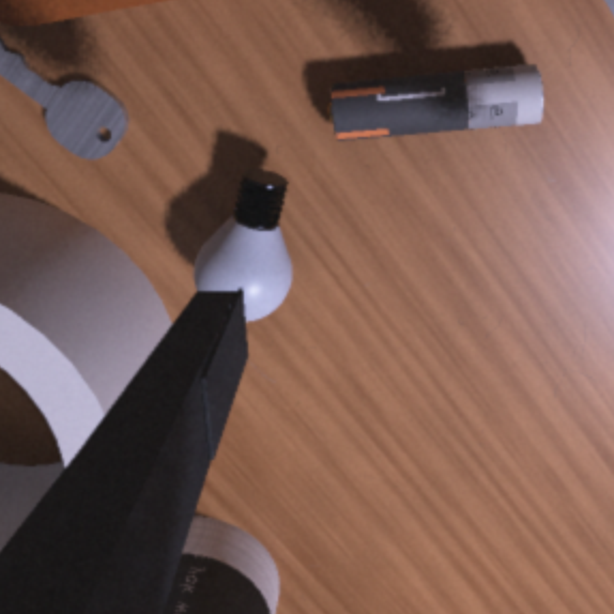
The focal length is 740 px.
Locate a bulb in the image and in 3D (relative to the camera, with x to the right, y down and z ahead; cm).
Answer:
(251, 247), at (-1.3, -1.5, 18.3)

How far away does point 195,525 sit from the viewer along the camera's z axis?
0.25 meters

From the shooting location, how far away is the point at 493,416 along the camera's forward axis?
221 mm

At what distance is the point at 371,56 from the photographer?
179 mm

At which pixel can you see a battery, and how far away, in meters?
(437, 103), 0.168 meters

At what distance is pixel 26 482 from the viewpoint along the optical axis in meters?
0.24

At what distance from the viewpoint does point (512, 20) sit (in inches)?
6.71

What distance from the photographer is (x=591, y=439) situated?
22.1 centimetres

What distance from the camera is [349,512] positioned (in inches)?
9.54

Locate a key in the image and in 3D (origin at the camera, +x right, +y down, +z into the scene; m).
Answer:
(63, 103), at (-0.062, -0.052, 0.191)
